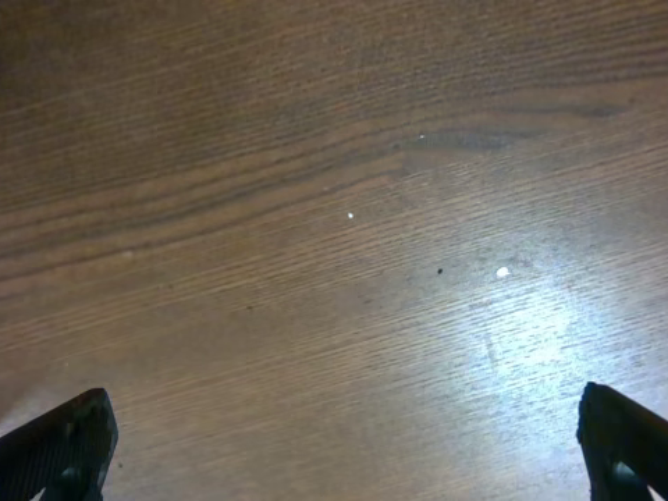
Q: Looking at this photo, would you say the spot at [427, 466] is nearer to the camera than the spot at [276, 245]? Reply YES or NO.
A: NO.
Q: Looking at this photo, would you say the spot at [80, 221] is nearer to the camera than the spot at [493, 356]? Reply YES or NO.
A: YES.
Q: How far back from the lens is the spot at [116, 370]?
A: 21.4 cm.
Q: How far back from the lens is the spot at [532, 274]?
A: 22.0 cm.
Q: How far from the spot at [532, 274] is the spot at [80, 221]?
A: 21.0 cm.
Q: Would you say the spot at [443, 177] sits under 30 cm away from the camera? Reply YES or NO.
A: YES.
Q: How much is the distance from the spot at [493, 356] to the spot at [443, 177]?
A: 9.7 cm.
